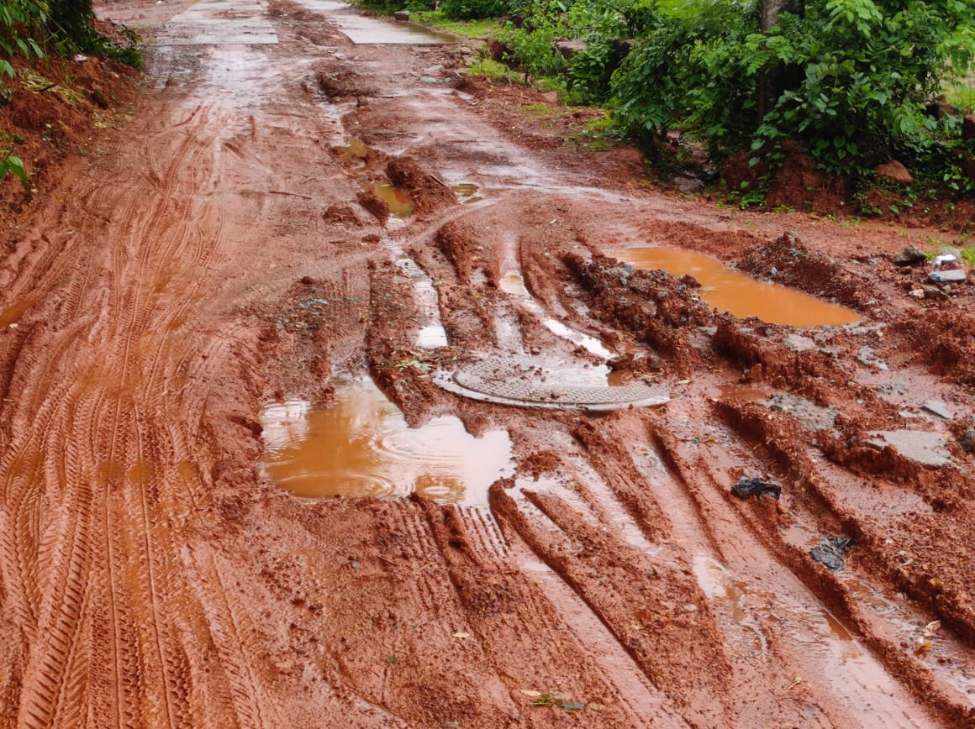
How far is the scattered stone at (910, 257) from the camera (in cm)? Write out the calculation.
Endpoints: (894, 261), (925, 254)
Physical size ≈ 27.1 cm
Size in pixels = √((925 − 894)² + (261 − 254)²) = 32 px
Focal length ≈ 860 px
Depth = focal length × physical size / size in pixels = 860 × 27.1 / 32 = 728.3 cm
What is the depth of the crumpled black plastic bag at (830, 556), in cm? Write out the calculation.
Endpoints: (848, 538), (830, 571)
Physical size ≈ 17.7 cm
Size in pixels = √((848 − 830)² + (571 − 538)²) = 38 px
Depth = focal length × physical size / size in pixels = 860 × 17.7 / 38 = 400.6 cm
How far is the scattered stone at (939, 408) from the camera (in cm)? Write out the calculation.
Endpoints: (922, 404), (954, 417)
Physical size ≈ 20.9 cm
Size in pixels = √((954 − 922)² + (417 − 404)²) = 35 px
Depth = focal length × physical size / size in pixels = 860 × 20.9 / 35 = 513.5 cm
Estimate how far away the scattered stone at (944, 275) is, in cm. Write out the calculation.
Endpoints: (927, 278), (966, 275)
Physical size ≈ 30.6 cm
Size in pixels = √((966 − 927)² + (278 − 275)²) = 39 px
Depth = focal length × physical size / size in pixels = 860 × 30.6 / 39 = 674.8 cm
